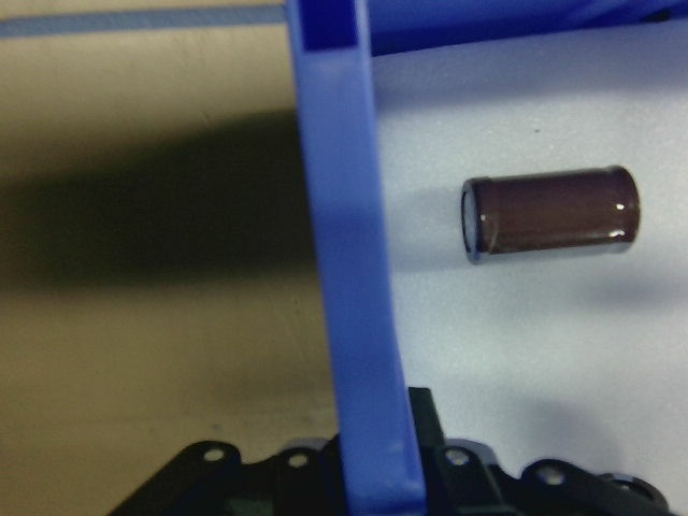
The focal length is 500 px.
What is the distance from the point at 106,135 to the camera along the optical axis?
26.6 cm

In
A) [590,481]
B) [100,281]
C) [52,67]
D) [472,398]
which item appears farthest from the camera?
[472,398]

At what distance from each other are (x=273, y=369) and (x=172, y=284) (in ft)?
0.26

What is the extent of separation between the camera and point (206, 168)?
273 millimetres

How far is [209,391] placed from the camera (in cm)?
30.8

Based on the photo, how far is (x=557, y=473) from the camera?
104mm

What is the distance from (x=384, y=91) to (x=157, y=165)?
12.9 cm

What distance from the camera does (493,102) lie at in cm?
27.0

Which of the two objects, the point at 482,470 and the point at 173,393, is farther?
the point at 173,393

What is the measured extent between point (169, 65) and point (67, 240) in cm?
11.3

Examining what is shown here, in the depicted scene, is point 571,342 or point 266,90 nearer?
point 266,90

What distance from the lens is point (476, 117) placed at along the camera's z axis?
10.69 inches

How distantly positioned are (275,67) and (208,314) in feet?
0.47

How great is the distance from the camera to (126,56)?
25.6 centimetres

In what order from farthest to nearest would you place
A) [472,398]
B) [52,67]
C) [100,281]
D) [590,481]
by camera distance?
[472,398] → [100,281] → [52,67] → [590,481]

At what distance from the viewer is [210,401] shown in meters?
0.31

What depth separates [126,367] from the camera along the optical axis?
301 millimetres

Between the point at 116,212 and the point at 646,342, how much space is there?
1.073 ft

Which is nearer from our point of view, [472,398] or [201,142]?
[201,142]

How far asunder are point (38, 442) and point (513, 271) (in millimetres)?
312

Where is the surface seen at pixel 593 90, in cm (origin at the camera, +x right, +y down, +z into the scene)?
(13.4, -9.1, 27.1)

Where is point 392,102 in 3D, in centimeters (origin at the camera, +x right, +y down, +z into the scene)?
(2.4, -8.4, 26.8)

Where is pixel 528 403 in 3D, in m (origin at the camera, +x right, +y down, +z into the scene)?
(0.115, 0.093, 0.318)
